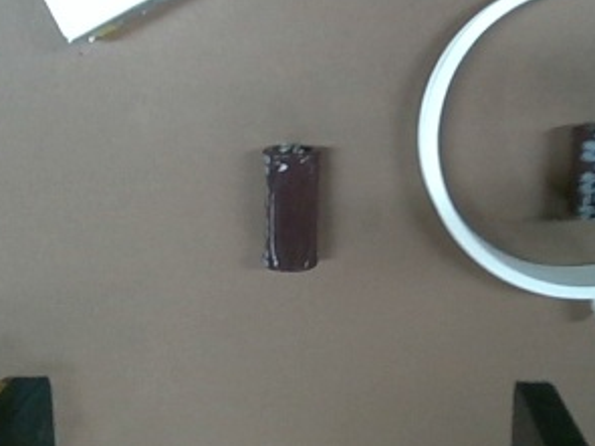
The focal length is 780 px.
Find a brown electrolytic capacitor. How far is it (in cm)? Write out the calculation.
Position in the image: (291, 164)
Opposite edges: (291, 144), (291, 271)
Size in the image = 271 - 144 = 127 px
Actual size: about 6.6 cm
Distance from the camera = focal length * actual size / size in the image = 780 * 6.6 / 127 = 40.5 cm
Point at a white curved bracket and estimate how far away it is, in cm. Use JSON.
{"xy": [587, 281], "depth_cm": 40.5}
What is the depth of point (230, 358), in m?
0.433
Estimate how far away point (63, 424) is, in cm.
44.0
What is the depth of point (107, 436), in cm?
44.0
